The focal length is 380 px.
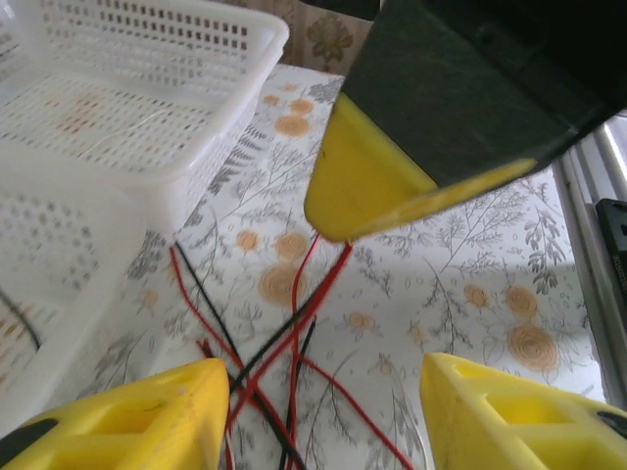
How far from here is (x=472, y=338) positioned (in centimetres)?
29.7

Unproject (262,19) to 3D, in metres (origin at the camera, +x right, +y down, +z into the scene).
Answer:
(-0.055, -0.217, 0.380)

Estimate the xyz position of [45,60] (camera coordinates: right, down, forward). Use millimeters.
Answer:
(-328, -212, 457)

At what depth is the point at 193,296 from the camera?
299mm

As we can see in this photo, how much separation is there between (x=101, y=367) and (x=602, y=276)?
1.371 ft

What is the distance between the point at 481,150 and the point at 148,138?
394mm

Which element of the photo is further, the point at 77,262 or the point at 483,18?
the point at 77,262

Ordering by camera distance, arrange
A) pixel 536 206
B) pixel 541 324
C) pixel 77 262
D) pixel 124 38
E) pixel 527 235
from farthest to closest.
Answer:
pixel 124 38, pixel 536 206, pixel 527 235, pixel 541 324, pixel 77 262

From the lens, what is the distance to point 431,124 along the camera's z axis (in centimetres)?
9.0

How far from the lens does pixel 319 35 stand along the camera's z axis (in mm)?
552

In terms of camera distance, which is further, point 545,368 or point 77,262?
point 545,368

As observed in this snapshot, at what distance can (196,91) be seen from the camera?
44.4cm

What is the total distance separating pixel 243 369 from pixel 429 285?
0.17m

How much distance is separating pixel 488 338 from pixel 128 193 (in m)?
0.28

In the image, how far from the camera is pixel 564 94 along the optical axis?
3.50 inches

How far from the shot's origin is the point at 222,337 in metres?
0.28

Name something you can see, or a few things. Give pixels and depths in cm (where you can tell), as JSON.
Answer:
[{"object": "cables", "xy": [285, 343]}, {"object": "white basket", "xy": [148, 117], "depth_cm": 42.3}]

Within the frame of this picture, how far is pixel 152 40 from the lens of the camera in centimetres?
42.2
